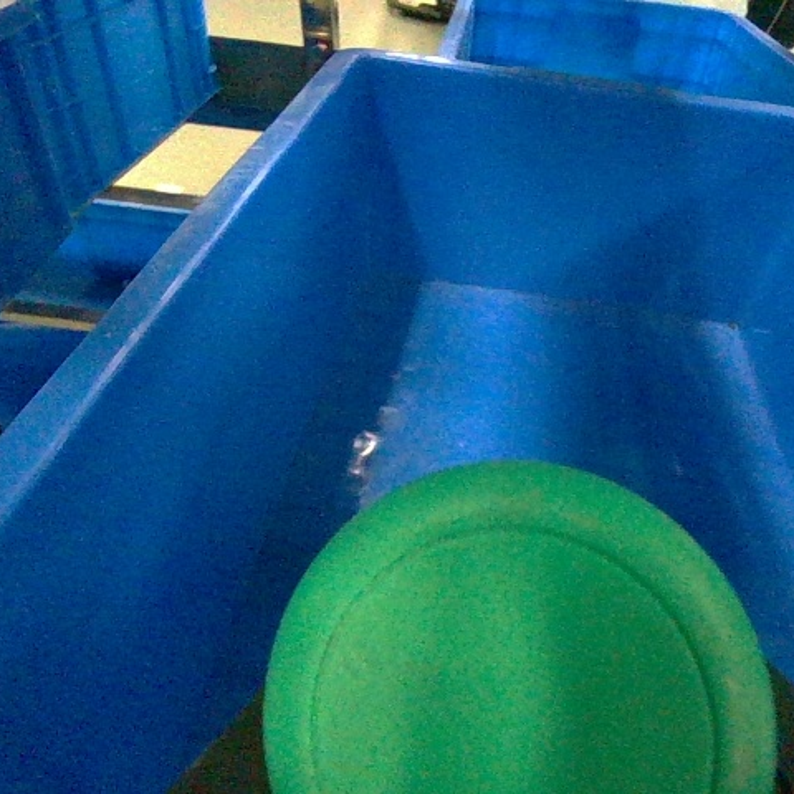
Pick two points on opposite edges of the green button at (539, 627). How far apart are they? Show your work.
True size ≈ 4.9 cm
Opposite edges: (280, 627), (751, 627)
Size in the image = 751 - 280 = 471 px
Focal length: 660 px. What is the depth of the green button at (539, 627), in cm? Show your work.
Depth = focal length × true size / size in the image = 660 × 4.9 / 471 = 6.9 cm
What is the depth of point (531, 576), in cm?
6.5
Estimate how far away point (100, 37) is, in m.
0.577
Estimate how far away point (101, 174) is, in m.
0.591
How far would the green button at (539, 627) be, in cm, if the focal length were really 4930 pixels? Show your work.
Depth = focal length × true size / size in the image = 4930 × 4.9 / 471 = 51.3 cm
